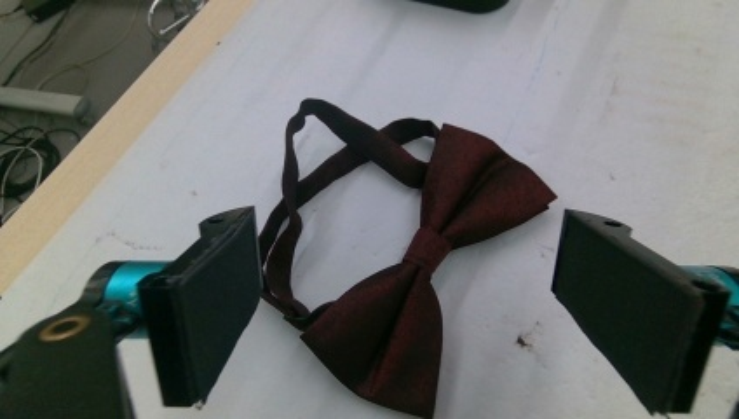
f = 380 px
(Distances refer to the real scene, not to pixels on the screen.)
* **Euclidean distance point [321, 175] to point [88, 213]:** 146 mm
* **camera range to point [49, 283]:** 205 mm
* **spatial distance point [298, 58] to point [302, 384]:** 190 mm
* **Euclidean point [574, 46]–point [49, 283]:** 315 mm
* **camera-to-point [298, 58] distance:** 242 mm
